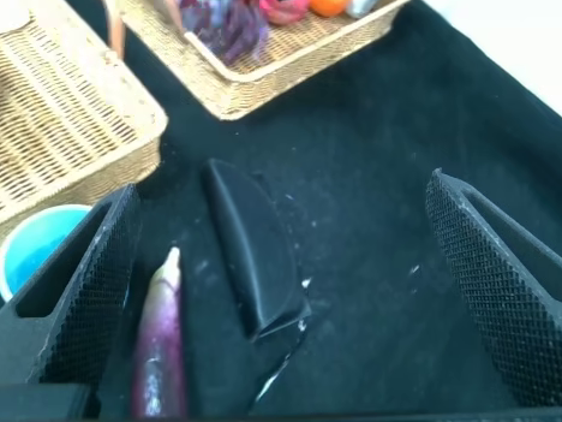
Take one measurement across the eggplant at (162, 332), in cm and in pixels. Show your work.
Real size ≈ 3.2 cm
Opposite edges: (138, 332), (180, 332)
Size in pixels = 180 - 138 = 42 px
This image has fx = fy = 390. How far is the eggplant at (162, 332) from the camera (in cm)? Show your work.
Distance = focal length · real size / size in pixels = 390 · 3.2 / 42 = 29.7 cm
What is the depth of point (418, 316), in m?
0.410
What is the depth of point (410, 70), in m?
0.615
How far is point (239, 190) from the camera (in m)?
0.385
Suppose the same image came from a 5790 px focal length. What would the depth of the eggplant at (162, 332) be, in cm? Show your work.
Distance = focal length · real size / size in pixels = 5790 · 3.2 / 42 = 441.1 cm
